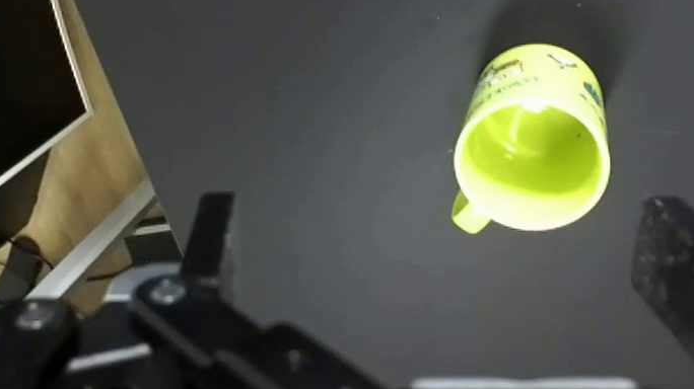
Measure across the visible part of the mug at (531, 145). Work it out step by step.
True size ~ 12.3 cm
Edge pixels: (531, 45), (531, 231)
Size in pixels = 231 - 45 = 186 px
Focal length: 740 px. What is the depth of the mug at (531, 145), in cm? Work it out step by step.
Depth = focal length * true size / size in pixels = 740 * 12.3 / 186 = 48.9 cm
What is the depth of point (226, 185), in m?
0.639
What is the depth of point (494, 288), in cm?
59.4
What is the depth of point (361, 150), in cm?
57.9
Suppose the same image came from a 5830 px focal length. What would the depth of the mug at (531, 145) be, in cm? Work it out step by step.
Depth = focal length * true size / size in pixels = 5830 * 12.3 / 186 = 385.5 cm
